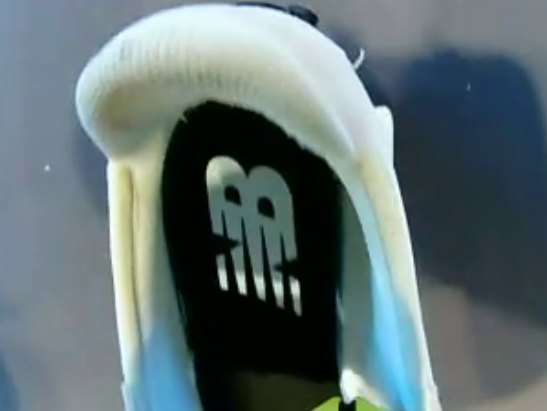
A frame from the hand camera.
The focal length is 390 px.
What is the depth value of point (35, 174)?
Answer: ~18.2 cm
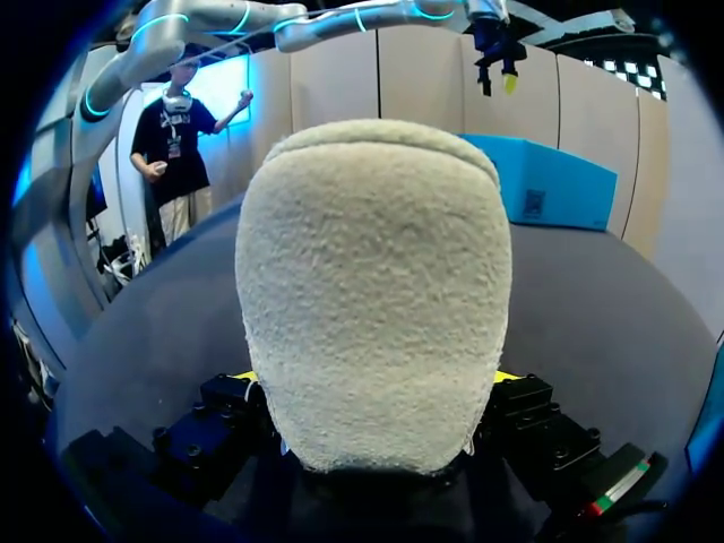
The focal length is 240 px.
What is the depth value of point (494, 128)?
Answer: ~137.0 cm
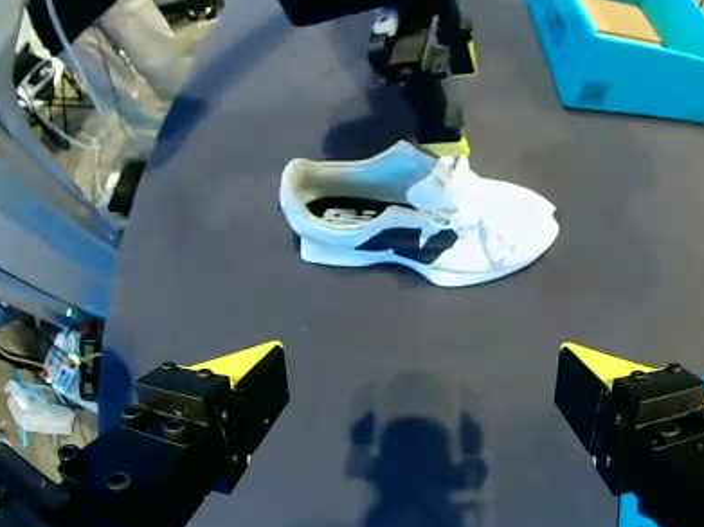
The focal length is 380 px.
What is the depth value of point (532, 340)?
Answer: ~36.5 cm
